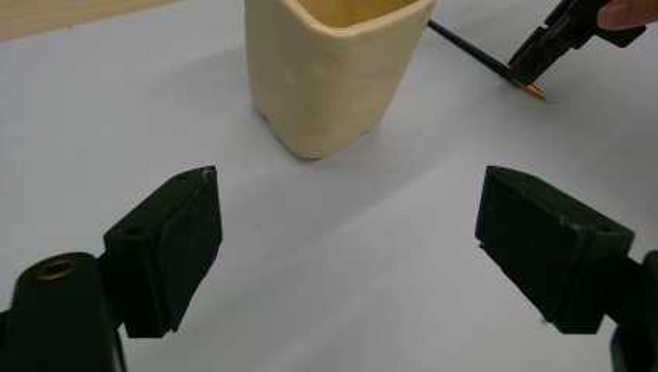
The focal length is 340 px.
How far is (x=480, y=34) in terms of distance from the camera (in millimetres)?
349

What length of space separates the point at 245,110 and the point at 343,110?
0.314 ft

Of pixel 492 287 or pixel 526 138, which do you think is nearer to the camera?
pixel 492 287

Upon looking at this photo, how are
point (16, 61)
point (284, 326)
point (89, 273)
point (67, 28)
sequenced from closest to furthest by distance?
point (89, 273), point (284, 326), point (16, 61), point (67, 28)

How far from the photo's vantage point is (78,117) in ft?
0.776

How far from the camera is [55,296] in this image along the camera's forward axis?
5.7cm

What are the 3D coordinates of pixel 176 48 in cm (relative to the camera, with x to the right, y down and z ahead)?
(-12.8, -11.5, 28.0)

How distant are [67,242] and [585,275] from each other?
9.56 inches

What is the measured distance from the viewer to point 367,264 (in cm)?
21.7

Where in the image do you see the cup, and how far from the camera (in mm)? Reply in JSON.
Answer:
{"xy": [334, 70], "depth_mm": 165}

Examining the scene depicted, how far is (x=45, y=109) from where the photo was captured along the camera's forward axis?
0.236m

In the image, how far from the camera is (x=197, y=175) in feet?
0.302

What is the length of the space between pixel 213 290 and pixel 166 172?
0.285 ft

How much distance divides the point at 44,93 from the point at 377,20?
9.63 inches

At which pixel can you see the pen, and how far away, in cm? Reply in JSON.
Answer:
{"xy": [472, 51], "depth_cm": 33.0}

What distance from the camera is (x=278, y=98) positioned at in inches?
8.25

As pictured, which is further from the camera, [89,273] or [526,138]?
[526,138]

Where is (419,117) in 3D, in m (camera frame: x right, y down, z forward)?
(0.076, -0.058, 0.282)

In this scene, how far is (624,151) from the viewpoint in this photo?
30.2 centimetres
